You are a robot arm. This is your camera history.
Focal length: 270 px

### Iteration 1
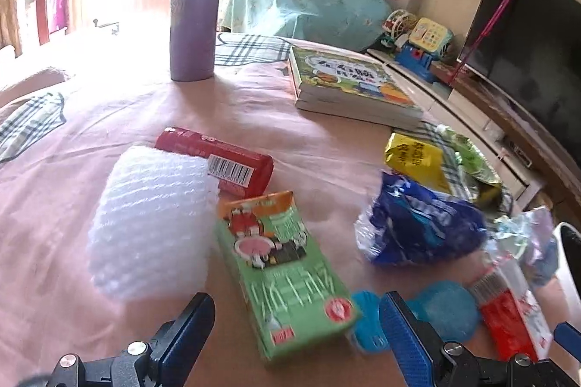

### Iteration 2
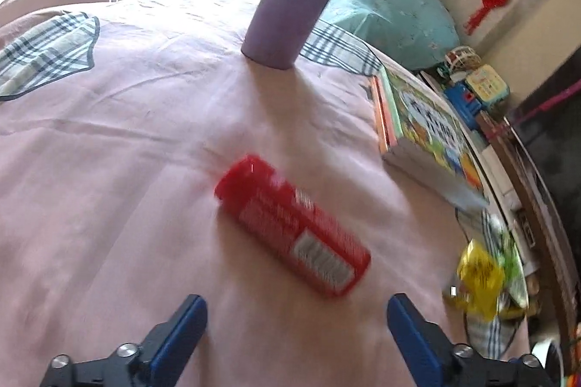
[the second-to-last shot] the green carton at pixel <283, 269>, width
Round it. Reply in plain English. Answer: The width across the green carton at pixel <283, 269> works out to 4 centimetres.
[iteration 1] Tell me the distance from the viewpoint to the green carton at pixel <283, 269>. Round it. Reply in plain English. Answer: The depth of the green carton at pixel <283, 269> is 12 centimetres.
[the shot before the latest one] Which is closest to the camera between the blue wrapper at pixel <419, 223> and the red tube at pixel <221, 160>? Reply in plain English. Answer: Of the blue wrapper at pixel <419, 223> and the red tube at pixel <221, 160>, the camera is closer to the blue wrapper.
